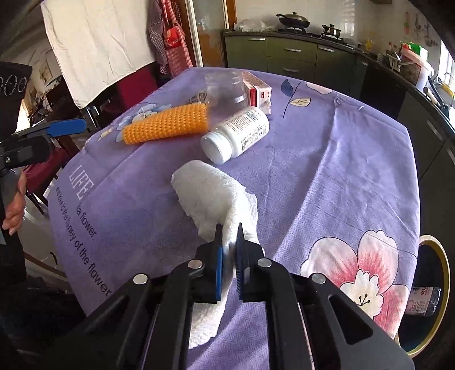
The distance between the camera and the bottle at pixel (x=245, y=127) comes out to 202 mm.
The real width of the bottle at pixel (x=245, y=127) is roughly 44 mm.
